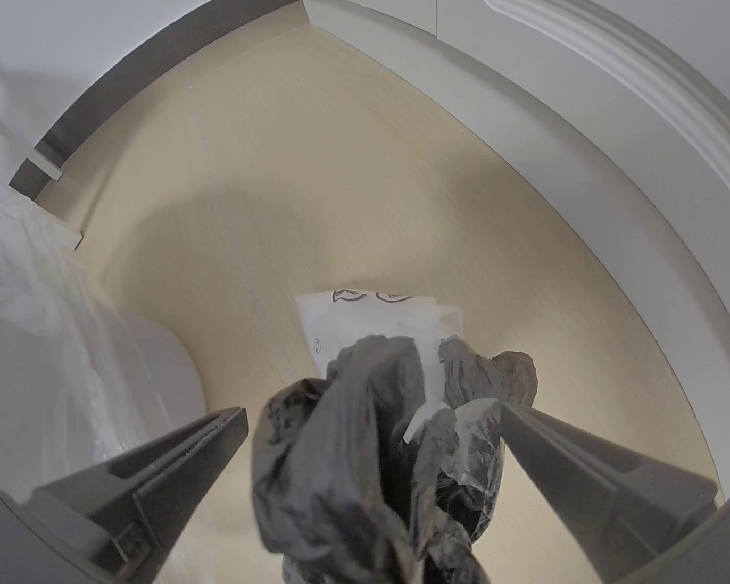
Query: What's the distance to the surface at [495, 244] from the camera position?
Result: 21.1 cm
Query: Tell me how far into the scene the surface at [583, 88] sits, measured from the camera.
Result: 10.4 cm
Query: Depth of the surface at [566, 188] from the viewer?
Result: 17.8 cm
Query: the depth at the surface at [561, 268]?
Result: 19.6 cm
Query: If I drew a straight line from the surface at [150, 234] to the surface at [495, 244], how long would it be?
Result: 37.8 cm
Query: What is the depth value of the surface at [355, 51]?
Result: 33.0 cm
